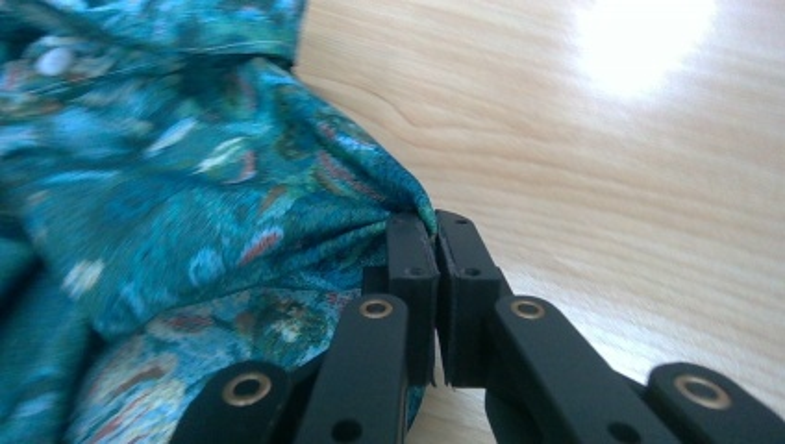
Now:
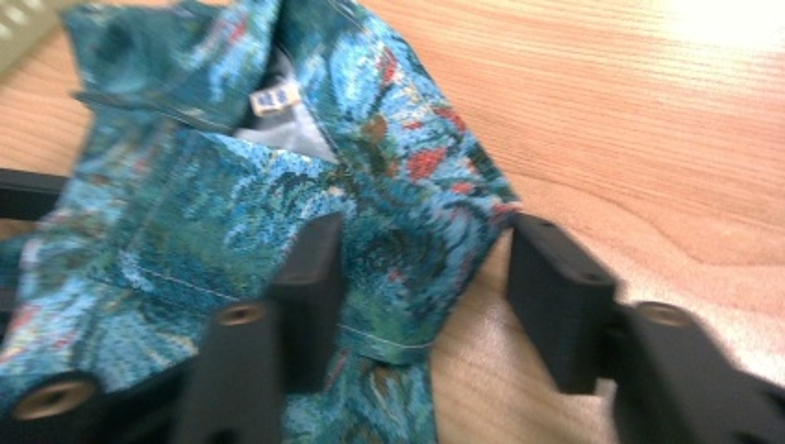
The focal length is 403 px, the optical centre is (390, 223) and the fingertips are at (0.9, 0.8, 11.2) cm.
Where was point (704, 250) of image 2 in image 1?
[417, 120]
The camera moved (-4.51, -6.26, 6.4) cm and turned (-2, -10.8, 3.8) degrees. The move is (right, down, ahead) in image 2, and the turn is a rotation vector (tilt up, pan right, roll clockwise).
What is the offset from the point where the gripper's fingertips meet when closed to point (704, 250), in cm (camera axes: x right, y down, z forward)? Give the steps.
Same point in image 1: (417, 120)
Lens distortion: small
With the camera's turn undone = (417, 120) rotated by (2, 10.8, -3.8) degrees = (488, 97)
Parallax in x = 488 - 704 = -216 px
Pixels from centre = 488 - 390 = 98 px
Depth = (focal length * move right - pixels from centre * move ahead) / parallax = (403 * (-4.51) - 98 * 6.4) / (-216) = (-1817.53 - 627.2) / (-216) = -2444.73 / (-216) = 11.3 cm
Right of the camera = (x - centre x) * depth / focal length = (704 - 390) * 11.3 / 403 = 8.8 cm
Down from the camera = (y - centre y) * depth / focal length = (250 - 223) * 11.3 / 403 = 0.8 cm
Offset = (right, down, depth) - fingertips = (8.8, 0.8, 11.3) - (0.9, 0.8, 11.2) = (7.9, 0.0, 0.1) cm
Would the fingertips close on that exact spot? no
